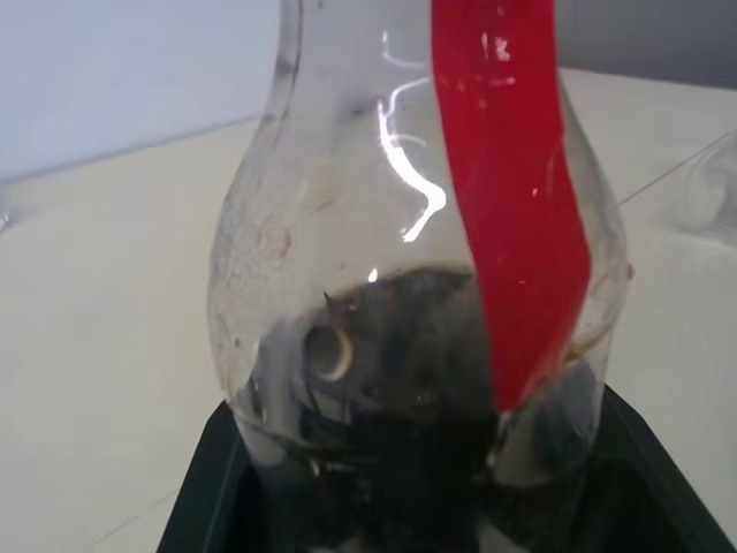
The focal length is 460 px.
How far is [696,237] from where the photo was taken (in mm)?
269

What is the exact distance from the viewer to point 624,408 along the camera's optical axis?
0.073 metres

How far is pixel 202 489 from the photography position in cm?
6.1

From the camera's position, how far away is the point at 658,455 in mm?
65

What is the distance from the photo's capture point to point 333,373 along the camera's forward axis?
0.071 m

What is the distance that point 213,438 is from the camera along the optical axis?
68 mm

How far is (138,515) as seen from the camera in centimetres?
15.0

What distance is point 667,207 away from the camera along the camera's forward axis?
0.961 feet

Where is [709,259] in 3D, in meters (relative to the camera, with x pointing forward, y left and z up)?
(0.251, -0.191, 0.011)

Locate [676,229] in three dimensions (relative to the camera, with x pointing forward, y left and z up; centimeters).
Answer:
(27.5, -18.9, 3.0)

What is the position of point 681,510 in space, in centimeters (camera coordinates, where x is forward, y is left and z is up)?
(5.8, -4.1, -3.0)

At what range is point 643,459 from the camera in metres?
0.065
